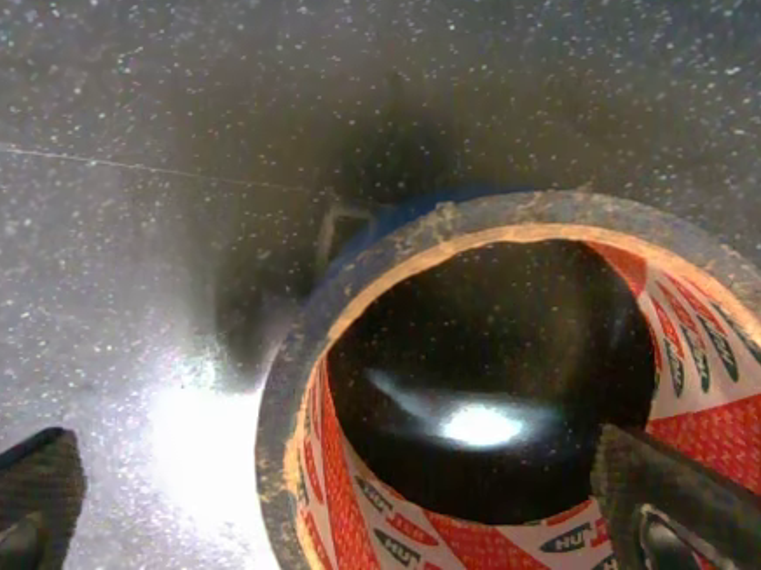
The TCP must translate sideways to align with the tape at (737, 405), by 6.5 centimetres to the right.
